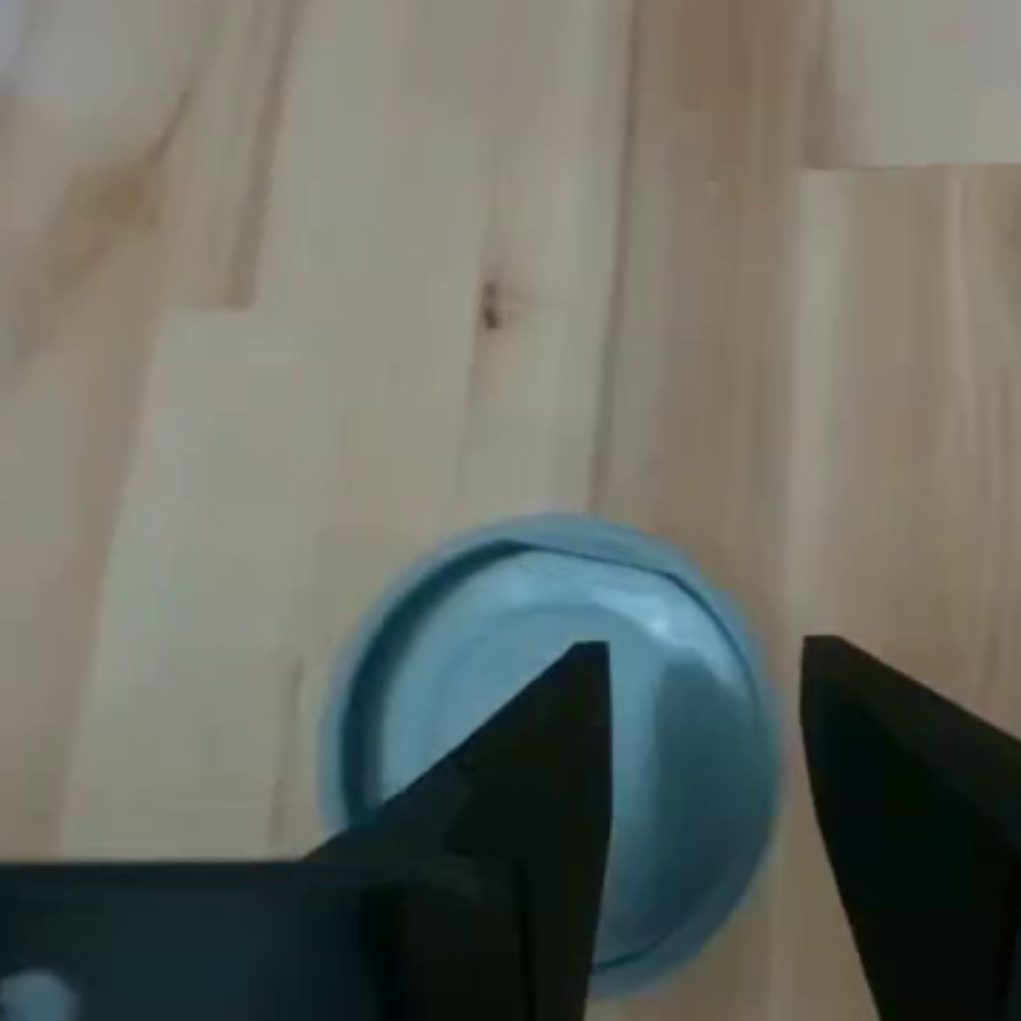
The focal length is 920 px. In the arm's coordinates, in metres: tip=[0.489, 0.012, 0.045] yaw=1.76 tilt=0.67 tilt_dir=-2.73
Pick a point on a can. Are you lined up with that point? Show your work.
Can: pixel (684, 744)
Spot straight below the gripper: (716, 697)
Error right in the picture: about -0.005 m
Error up in the picture: about -0.006 m
Picture right, in the arm's axes = (cos(yaw), sin(yaw)) = (cos(1.76), sin(1.76)) = (-0.188, 0.982)
Picture up, in the arm's axes = (-sin(yaw), cos(yaw)) = (-0.982, -0.188)
Move = error right * picture right + error up * picture up = -0.005 * (-0.188, 0.982) + (-0.006) * (-0.982, -0.188) = (0.007, -0.004) m
Goal = tip + move = (0.489, 0.012) + (0.007, -0.004) = (0.496, 0.008) m
Distance to move = sqrt(0.007^2 + (-0.004)^2) = 0.008 m
Lined up (within 0.02 m)? 0.008 < 0.02, so yes
